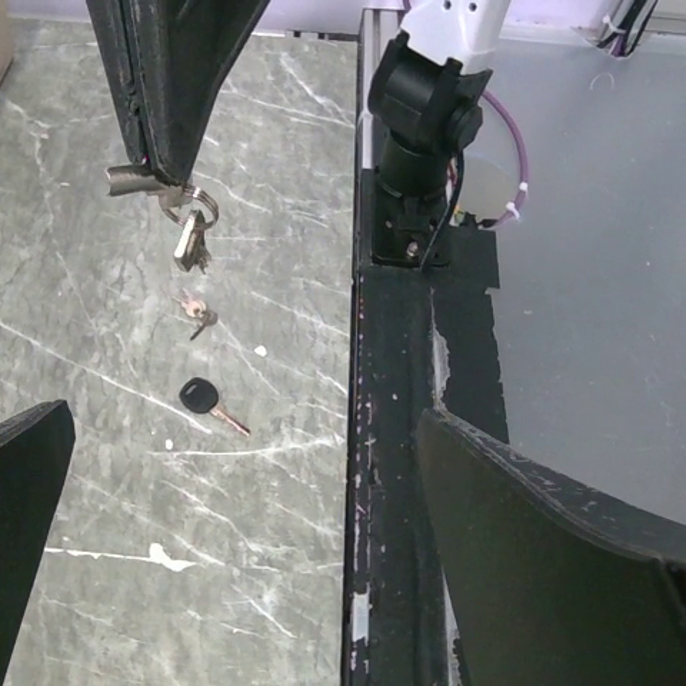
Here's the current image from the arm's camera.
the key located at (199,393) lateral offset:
left: 4.9 centimeters
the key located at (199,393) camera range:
48.3 centimeters
